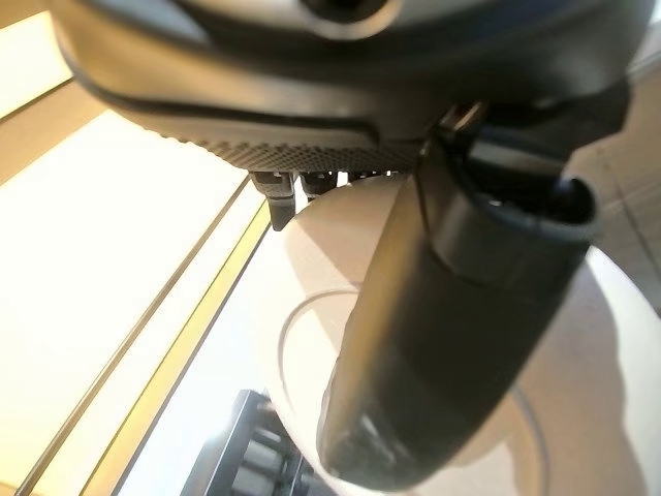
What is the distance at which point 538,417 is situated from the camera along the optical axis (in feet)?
0.268

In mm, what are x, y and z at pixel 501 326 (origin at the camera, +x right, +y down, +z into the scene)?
(27, 11, 55)

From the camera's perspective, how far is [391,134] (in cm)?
6.1

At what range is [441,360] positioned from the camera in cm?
6.1

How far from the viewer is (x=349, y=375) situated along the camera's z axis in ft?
0.244

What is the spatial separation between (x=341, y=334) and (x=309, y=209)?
0.129ft

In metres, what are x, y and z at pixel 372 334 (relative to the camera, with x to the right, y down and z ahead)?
(0.006, 0.015, 0.066)

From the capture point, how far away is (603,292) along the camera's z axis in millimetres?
77

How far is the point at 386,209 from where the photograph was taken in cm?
8.5

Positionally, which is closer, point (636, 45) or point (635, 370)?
point (636, 45)

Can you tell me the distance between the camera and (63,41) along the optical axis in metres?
0.049

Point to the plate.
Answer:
[577,350]

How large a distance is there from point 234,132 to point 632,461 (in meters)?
0.121

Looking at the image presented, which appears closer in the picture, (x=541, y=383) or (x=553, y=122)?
(x=553, y=122)

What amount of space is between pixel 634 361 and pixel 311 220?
8.7 centimetres

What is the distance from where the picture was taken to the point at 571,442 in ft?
0.285

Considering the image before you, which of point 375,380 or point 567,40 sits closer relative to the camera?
point 567,40
